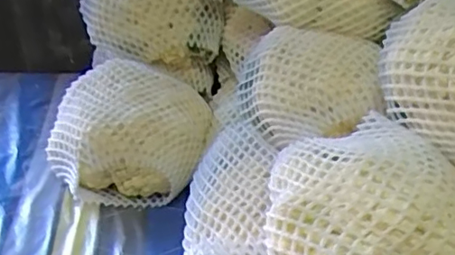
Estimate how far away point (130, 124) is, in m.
0.715
